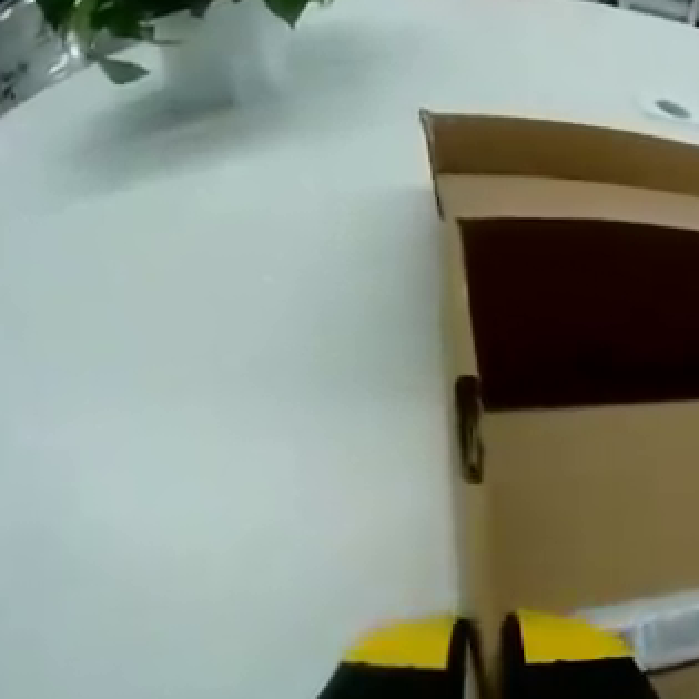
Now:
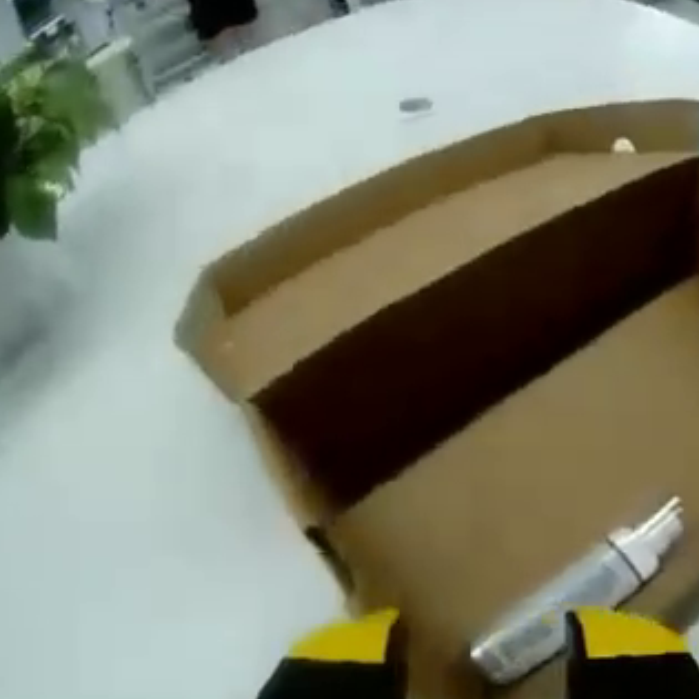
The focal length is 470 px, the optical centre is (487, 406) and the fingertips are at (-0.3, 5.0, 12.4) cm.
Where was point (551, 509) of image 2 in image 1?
[671, 527]
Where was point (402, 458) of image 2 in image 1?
[559, 398]
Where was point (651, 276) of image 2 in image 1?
out of view
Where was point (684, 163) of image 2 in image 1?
out of view
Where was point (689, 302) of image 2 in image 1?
out of view
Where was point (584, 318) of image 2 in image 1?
out of view
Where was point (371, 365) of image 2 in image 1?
[585, 273]
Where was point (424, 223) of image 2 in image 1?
[656, 198]
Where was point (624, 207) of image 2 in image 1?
out of view
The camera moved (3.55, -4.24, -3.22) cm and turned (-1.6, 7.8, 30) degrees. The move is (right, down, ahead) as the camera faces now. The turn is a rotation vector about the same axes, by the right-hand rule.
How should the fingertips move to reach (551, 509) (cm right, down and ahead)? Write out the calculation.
In image 1: (671, 527)
Lens distortion: large, but it has little effect on this depth
Corrected for the turn = (671, 527) rotated by (1.6, -7.8, -30) degrees = (633, 422)
Shift in y = 422 - 509 = -87 px
Pixels from centre = 422 - 406 = 16 px
Depth = (focal length × move down - pixels from centre × move ahead) / shift = (470 × (-4.24) - 16 × (-3.22)) / (-87) = (-1992.8 - (-51.52)) / (-87) = -1941.28 / (-87) = 22.3 cm
Right of the camera = (x - centre x) × depth / focal length = (551 - 487) × 22.3 / 470 = 3.0 cm
Down from the camera = (y - centre y) × depth / focal length = (509 - 406) × 22.3 / 470 = 4.9 cm
Offset = (right, down, depth) - fingertips = (3.0, 4.9, 22.3) - (-0.3, 5.0, 12.4) = (3.3, -0.1, 9.9) cm
Between the fingers? no
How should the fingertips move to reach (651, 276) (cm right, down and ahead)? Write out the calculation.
In image 1: out of view, so can't triangulate
Estimated depth ≈ 29.2 cm
Right of the camera ≈ 10.9 cm
Down from the camera ≈ -8.7 cm
Offset = (right, down, depth) - fingertips = (10.9, -8.7, 29.2) - (-0.3, 5.0, 12.4) = (11.2, -13.7, 16.8) cm
Between the fingers? no
